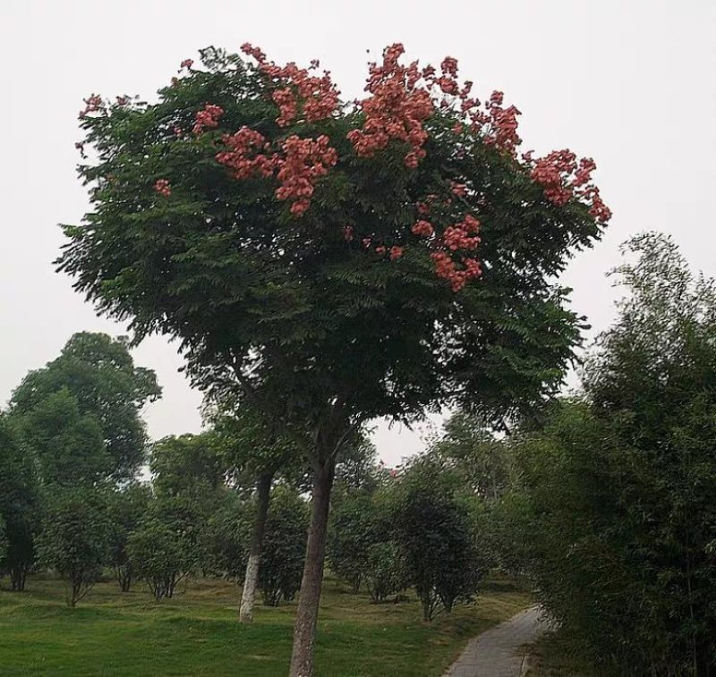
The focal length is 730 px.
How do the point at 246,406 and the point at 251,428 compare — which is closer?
the point at 246,406

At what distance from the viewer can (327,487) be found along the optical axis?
1192cm

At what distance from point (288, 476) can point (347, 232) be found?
437 inches

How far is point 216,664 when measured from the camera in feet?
41.5

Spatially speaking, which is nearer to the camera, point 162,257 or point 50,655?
point 162,257

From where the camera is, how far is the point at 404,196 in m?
9.73

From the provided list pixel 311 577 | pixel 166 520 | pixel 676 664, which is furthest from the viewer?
pixel 166 520

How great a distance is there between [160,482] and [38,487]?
11.0 meters

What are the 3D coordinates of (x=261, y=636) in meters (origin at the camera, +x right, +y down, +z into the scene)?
(-1.98, 6.13, 15.10)

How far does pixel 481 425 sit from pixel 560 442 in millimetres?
4993

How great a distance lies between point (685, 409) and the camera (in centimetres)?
693

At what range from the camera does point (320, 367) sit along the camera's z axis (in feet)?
35.0

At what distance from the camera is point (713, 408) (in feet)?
21.9

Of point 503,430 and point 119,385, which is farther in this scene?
point 119,385

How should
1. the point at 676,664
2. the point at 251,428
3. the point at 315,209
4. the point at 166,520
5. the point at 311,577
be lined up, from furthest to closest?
the point at 166,520 > the point at 251,428 > the point at 311,577 > the point at 315,209 > the point at 676,664

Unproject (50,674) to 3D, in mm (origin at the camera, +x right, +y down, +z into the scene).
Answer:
(-4751, 5201, 11344)

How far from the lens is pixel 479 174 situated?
10578 mm

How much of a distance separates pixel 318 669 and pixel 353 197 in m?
8.07

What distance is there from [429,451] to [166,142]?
51.3ft

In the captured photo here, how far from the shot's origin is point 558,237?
10.5 meters

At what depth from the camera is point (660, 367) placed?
7.45 metres

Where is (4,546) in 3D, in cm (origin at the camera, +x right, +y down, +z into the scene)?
(-1284, 758, 2669)

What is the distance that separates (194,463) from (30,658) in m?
32.1
